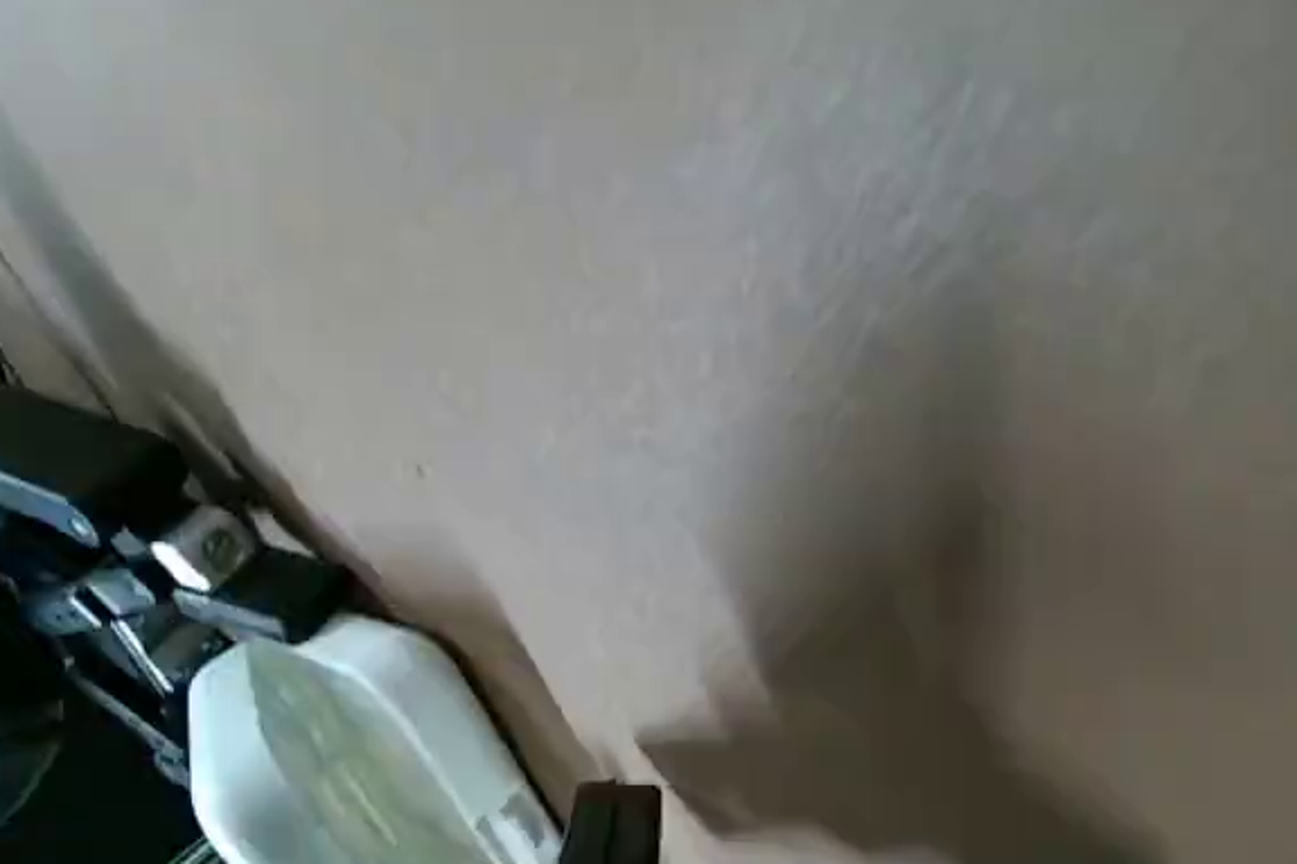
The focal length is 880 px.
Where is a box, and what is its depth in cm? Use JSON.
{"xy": [343, 772], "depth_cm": 20.3}
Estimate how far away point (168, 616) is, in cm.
22.2
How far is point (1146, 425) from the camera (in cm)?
6.4
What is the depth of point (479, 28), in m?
0.082
